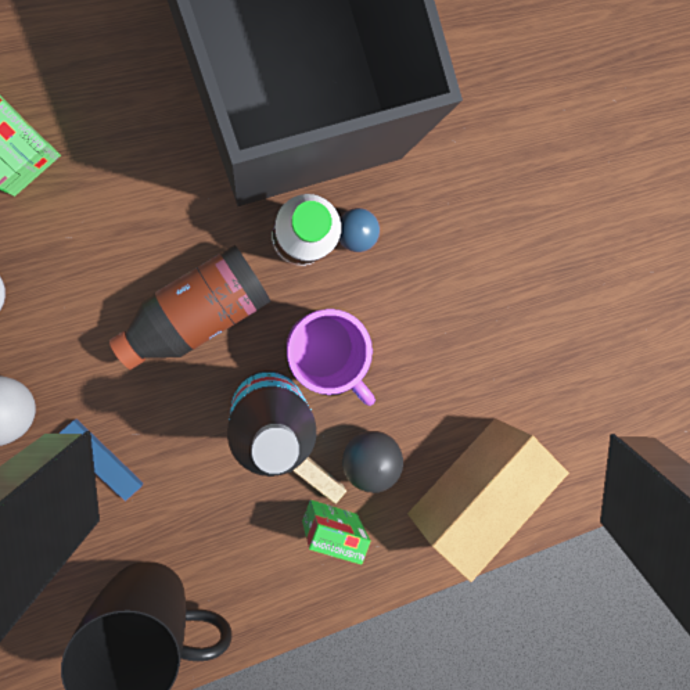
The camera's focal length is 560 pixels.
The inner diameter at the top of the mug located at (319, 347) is 6 cm.
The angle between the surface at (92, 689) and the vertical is 1 deg.
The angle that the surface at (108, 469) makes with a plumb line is 89 deg.
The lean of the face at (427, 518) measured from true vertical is 0 deg.
